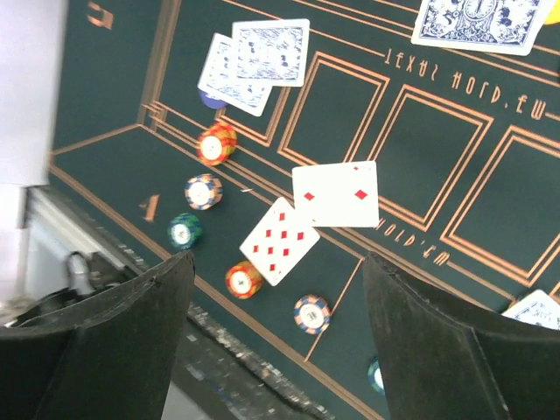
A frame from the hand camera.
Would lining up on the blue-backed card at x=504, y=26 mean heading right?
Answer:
Yes.
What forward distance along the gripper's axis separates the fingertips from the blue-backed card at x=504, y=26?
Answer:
About 19.3 cm.
